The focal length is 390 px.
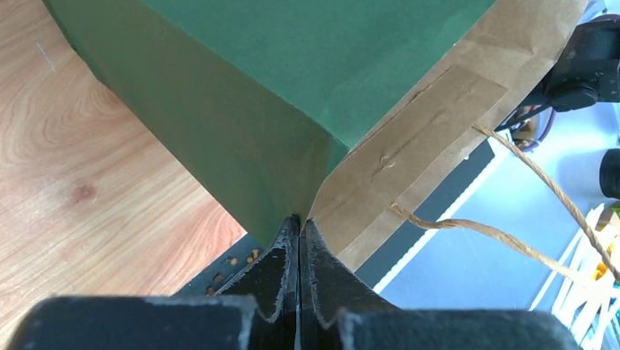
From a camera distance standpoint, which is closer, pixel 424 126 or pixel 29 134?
pixel 424 126

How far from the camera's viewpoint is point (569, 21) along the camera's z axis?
0.23 metres

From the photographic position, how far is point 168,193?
0.33 m

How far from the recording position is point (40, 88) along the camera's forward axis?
28.1 centimetres

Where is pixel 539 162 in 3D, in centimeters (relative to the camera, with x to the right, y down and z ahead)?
(35.9, -2.0, 60.3)

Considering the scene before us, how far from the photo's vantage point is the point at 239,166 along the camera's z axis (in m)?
0.15

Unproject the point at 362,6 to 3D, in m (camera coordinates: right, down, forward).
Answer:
(0.015, -0.050, 0.114)

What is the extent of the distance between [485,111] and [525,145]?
395mm

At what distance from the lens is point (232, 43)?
0.11 meters

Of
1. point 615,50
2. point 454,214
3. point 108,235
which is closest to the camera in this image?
point 108,235

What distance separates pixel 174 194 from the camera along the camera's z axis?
13.12 inches

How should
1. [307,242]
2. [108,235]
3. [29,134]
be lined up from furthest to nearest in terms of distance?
[108,235]
[29,134]
[307,242]

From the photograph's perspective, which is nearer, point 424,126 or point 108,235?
point 424,126

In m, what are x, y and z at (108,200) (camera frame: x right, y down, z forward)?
(-0.164, 0.021, 0.307)

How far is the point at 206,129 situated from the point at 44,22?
220 millimetres

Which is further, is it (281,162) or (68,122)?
(68,122)

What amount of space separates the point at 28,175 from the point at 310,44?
272mm

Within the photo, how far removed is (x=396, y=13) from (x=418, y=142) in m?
0.12

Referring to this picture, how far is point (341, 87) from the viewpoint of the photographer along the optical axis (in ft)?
0.35

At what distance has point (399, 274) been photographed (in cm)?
46.7

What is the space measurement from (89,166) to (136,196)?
43 millimetres

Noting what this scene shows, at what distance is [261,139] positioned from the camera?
12.6 centimetres

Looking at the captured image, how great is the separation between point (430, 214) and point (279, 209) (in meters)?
0.38
